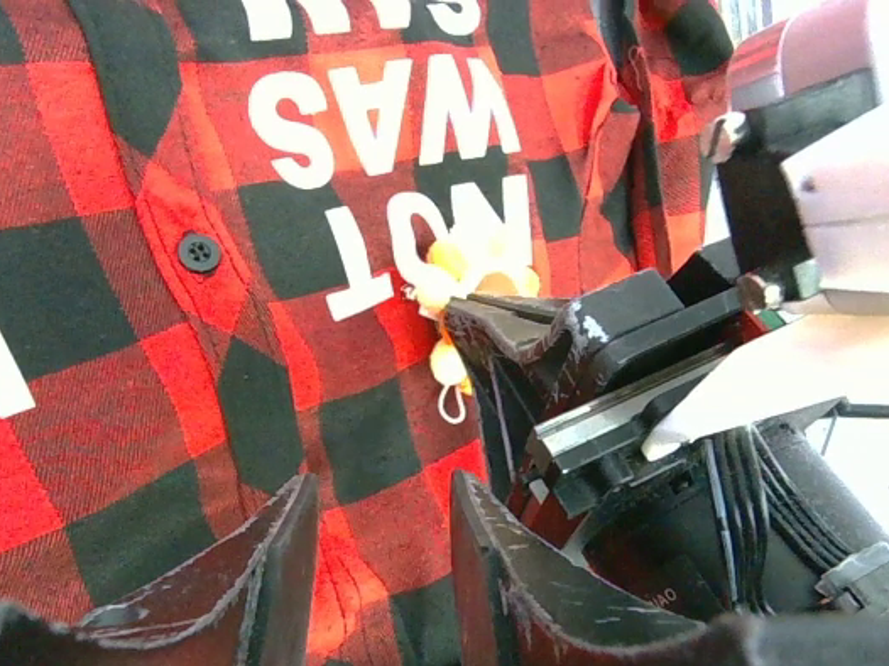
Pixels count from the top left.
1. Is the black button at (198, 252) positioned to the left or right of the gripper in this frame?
Left.
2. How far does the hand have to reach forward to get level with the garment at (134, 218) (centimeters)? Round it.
Approx. 8 cm.
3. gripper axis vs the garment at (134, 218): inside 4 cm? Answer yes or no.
No.
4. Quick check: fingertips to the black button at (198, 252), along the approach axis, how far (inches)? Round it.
Approx. 3 in.
